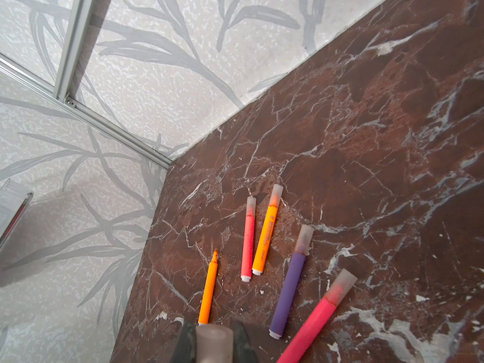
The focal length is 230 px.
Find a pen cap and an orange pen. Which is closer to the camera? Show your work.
Pen cap: pixel (346, 279), depth ≈ 23.9 cm
Orange pen: pixel (270, 217), depth ≈ 35.3 cm
Comparison: 23.9 < 35.3
Closer: pen cap
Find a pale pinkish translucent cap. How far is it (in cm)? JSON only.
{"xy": [277, 190], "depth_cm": 36.5}
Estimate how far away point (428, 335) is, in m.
0.19
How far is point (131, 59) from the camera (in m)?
0.58
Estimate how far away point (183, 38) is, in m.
0.52
